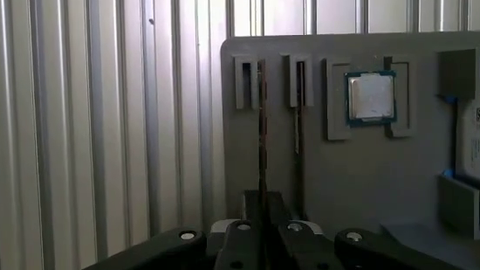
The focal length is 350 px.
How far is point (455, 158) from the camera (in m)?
0.26
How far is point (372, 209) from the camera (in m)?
0.26
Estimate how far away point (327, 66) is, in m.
0.24
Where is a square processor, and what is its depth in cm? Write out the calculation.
Position in the image: (371, 90)
Edges: (370, 73), (371, 124)
Size in pixels = sqrt((371 - 370)**2 + (124 - 73)**2) = 51 px
Actual size ~ 3.7 cm
Depth = focal length * actual size / size in pixels = 350 * 3.7 / 51 = 25.4 cm
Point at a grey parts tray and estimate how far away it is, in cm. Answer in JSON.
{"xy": [369, 174], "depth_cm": 25.5}
